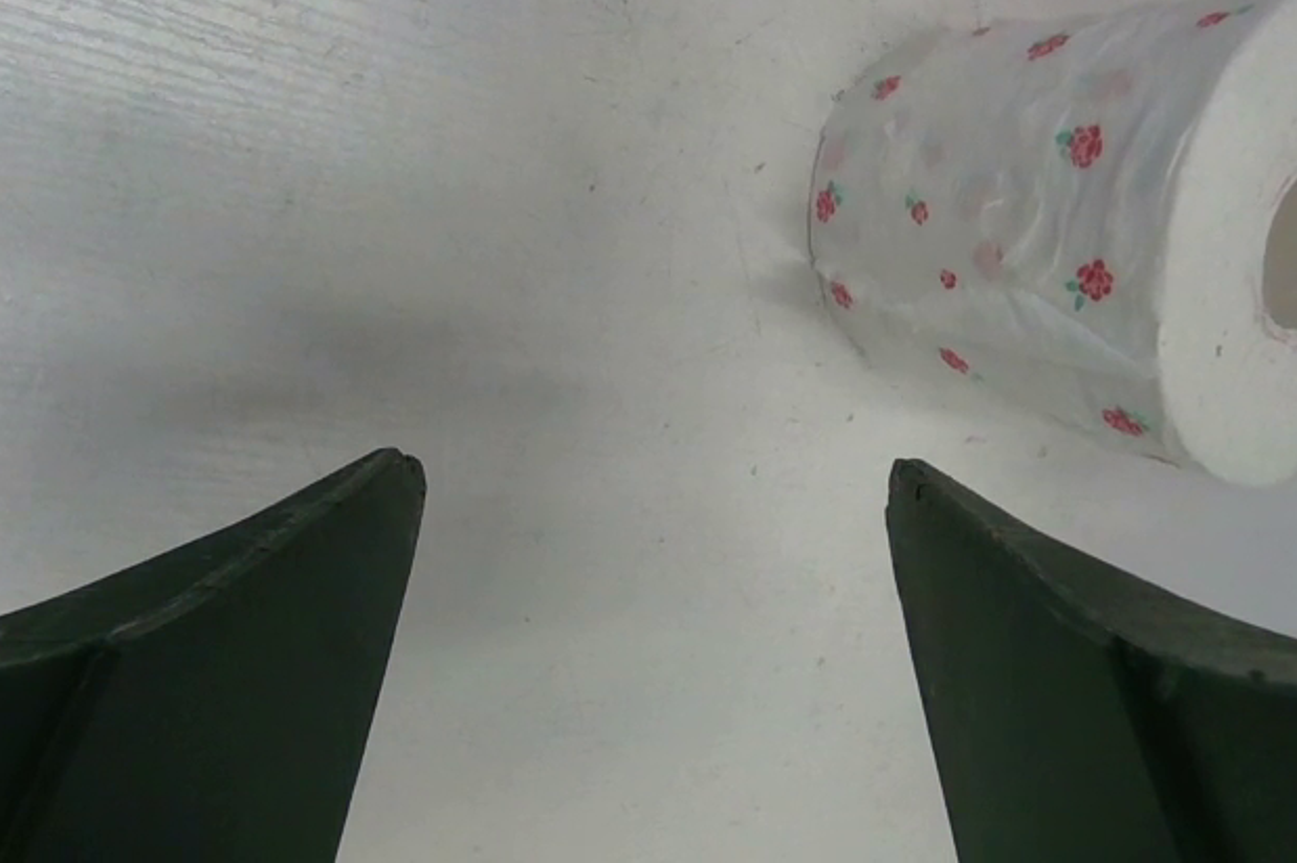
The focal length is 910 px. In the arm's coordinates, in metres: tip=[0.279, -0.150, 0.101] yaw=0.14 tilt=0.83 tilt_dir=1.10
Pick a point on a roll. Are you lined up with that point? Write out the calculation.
Roll: pixel (1101, 191)
Going straight down, the gripper lands at: (465, 363)
Gap right in the picture ~ 0.097 m
Gap up in the picture ~ 0.045 m
Picture right, in the arm's axes = (cos(yaw), sin(yaw)) = (cos(0.14), sin(0.14)) = (0.990, 0.140)
Picture up, in the arm's axes = (-sin(yaw), cos(yaw)) = (-0.140, 0.990)
Move = gap right * picture right + gap up * picture up = 0.097 * (0.990, 0.140) + 0.045 * (-0.140, 0.990) = (0.090, 0.058) m
Goal = tip + move = (0.279, -0.150) + (0.090, 0.058) = (0.369, -0.092) m
Distance to move = sqrt(0.090**2 + 0.058**2) = 0.107 m
Lined up (within 0.02 m)? 0.107 >= 0.02, so no
